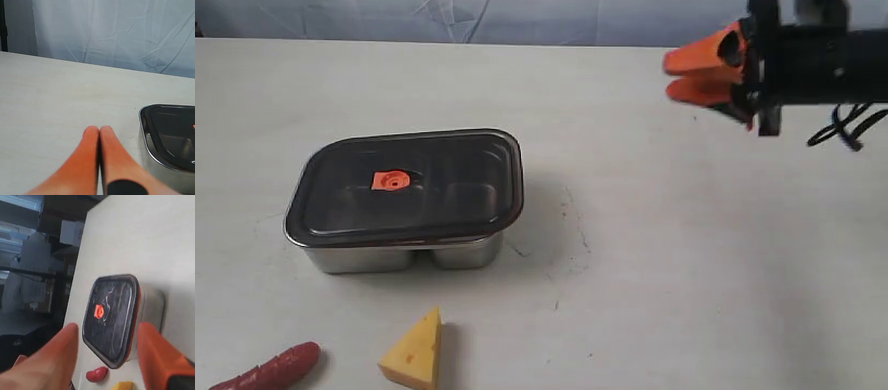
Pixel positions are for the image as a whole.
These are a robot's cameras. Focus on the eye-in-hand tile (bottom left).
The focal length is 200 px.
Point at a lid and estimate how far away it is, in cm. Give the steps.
Position in the image: (115, 296)
Endpoints: (101, 361), (118, 275)
Size in the image = √((118 - 101)² + (361 - 275)²) = 88 px
True size ≈ 16.1 cm
Depth = focal length × true size / size in the image = 200 × 16.1 / 88 = 36.6 cm
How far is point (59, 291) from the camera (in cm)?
226.1
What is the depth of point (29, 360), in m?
0.08
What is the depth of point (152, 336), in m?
0.10
